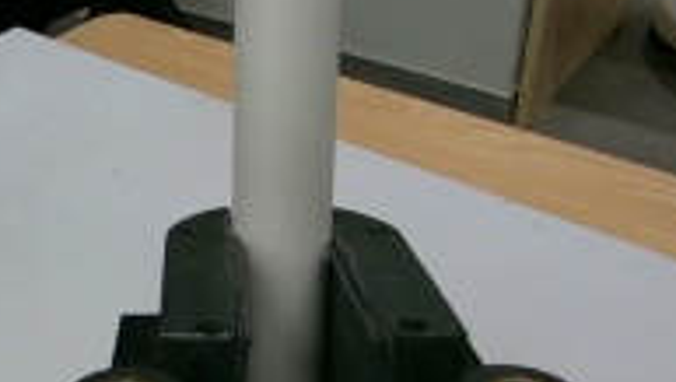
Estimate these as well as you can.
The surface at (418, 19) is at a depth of 1615mm.
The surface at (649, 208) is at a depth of 427mm.
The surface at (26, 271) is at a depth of 349mm.
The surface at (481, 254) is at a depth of 365mm.
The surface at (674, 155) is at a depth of 1577mm.
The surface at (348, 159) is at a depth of 428mm.
